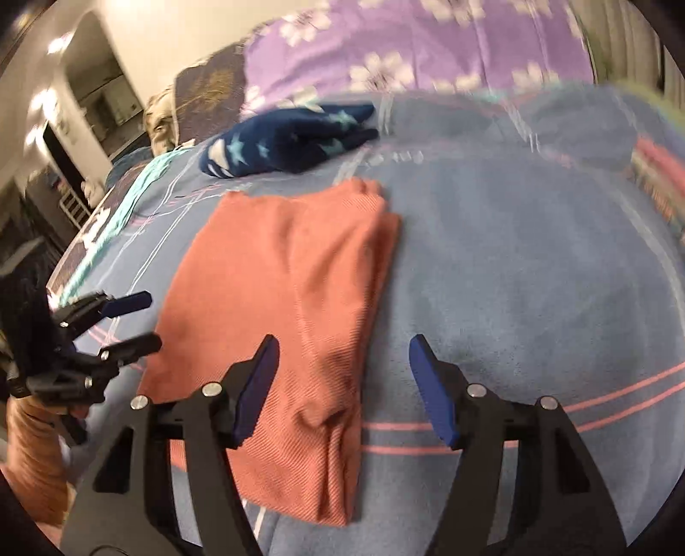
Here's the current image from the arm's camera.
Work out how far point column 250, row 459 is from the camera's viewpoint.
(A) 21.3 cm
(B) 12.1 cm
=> (B)
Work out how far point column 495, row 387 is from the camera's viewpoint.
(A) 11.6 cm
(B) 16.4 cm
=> (A)
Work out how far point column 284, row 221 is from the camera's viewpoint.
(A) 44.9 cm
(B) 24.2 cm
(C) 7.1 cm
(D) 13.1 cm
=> (B)
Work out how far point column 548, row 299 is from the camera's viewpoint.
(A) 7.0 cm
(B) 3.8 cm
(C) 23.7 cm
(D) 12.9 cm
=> (D)
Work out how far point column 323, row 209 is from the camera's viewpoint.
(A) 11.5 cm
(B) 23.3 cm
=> (B)
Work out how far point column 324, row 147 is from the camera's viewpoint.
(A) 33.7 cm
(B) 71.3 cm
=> (A)
